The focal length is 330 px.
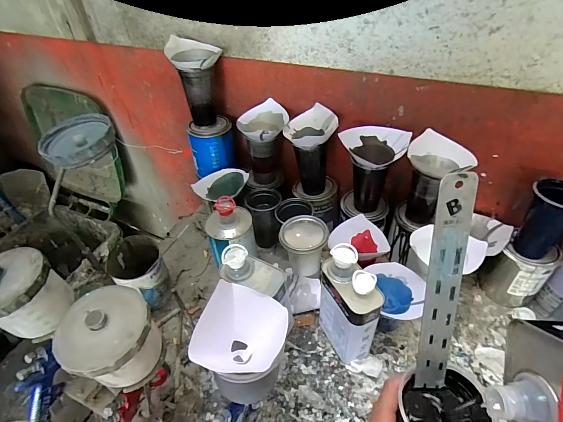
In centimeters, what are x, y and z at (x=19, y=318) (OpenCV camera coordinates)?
(-34.5, 14.1, 42.8)

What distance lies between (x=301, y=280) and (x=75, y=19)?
33.27 inches

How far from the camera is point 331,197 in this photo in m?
0.780

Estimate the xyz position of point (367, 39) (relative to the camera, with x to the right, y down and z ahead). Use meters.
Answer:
(0.154, -0.309, 0.584)

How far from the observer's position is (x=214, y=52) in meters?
0.662

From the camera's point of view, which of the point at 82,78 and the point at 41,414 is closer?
the point at 41,414

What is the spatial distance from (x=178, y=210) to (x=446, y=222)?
41.70 inches

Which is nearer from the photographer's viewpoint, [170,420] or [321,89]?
[170,420]

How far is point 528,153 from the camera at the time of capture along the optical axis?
1.980 ft

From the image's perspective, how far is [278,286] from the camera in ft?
1.759

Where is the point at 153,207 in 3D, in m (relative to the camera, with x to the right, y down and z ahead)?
(-0.512, -0.015, 1.297)

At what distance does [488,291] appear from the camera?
0.712 meters

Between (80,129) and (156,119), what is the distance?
447 millimetres

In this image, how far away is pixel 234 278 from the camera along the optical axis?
56.2 centimetres

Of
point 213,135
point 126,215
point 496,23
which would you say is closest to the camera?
point 496,23

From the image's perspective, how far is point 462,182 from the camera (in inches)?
10.35

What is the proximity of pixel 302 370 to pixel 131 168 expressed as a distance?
0.915 m

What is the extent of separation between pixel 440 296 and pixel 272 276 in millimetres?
302

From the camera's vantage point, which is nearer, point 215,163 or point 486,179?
point 486,179

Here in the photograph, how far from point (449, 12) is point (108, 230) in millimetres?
1172

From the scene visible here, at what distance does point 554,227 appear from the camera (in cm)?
59.5

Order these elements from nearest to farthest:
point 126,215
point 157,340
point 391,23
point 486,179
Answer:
point 157,340 → point 391,23 → point 486,179 → point 126,215

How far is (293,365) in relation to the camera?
0.617 m
